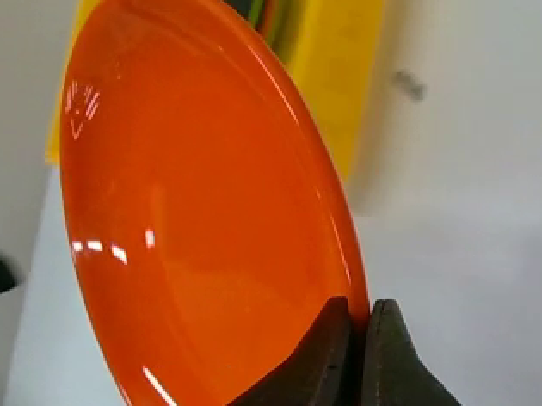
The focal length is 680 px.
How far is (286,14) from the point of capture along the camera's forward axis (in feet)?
1.70

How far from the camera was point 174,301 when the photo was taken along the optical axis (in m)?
0.22

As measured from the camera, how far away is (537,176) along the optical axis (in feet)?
1.07

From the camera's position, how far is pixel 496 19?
0.37 meters

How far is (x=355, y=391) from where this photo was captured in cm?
8.9

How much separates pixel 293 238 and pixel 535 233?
197mm

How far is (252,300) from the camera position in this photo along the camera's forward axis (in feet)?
0.62

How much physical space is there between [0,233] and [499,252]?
64.1cm

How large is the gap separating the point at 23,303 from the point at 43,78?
10.33 inches

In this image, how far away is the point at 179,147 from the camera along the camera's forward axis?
0.652ft

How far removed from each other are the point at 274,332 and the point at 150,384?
6.7cm

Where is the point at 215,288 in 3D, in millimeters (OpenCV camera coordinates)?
(-15, 25, 202)

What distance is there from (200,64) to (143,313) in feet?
0.30

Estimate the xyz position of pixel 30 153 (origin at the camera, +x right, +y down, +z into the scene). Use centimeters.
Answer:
(-27.2, -5.6, 83.5)

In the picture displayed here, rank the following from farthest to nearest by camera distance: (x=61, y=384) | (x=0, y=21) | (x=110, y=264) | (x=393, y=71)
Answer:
(x=0, y=21) > (x=61, y=384) > (x=393, y=71) > (x=110, y=264)

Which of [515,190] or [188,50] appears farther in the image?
[515,190]

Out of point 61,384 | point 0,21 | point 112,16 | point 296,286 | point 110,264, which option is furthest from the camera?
point 0,21

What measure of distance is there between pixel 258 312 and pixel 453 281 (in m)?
0.20

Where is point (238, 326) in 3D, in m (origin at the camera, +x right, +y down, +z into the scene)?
(-0.009, 0.035, 0.196)

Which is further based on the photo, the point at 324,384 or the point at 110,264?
the point at 110,264

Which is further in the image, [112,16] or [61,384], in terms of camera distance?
[61,384]

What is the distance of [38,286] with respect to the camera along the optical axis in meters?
0.81

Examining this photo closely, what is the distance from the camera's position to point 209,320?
0.21 meters
